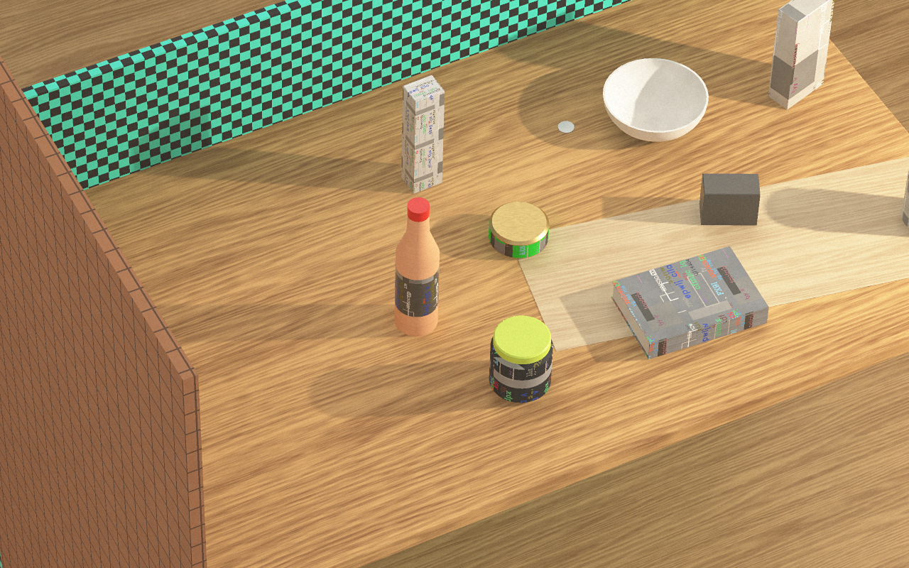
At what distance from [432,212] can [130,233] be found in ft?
1.409

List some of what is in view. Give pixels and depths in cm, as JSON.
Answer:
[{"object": "bottle", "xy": [417, 273], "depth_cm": 499.4}, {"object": "jar", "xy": [520, 359], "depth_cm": 494.3}]

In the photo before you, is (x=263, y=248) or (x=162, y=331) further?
(x=263, y=248)

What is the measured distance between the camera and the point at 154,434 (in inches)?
181.15

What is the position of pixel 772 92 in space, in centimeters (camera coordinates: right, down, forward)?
(46.7, -28.1, 540.9)

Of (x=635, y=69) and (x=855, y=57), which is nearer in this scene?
(x=635, y=69)

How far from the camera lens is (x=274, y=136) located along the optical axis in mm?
5344

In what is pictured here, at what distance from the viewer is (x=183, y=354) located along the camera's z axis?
14.485 feet

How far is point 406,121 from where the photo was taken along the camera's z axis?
5194mm

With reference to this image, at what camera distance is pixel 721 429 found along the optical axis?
245.02 inches

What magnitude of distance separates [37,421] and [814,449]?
1.567 m

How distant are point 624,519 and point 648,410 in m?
1.102

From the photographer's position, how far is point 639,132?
208.63 inches

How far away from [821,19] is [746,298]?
47.4 cm

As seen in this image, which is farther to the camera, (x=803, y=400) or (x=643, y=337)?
(x=803, y=400)

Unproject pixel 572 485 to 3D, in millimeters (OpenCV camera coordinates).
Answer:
(197, 336, 6133)

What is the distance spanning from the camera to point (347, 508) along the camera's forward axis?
16.012 ft

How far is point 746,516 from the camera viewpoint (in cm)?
609.7
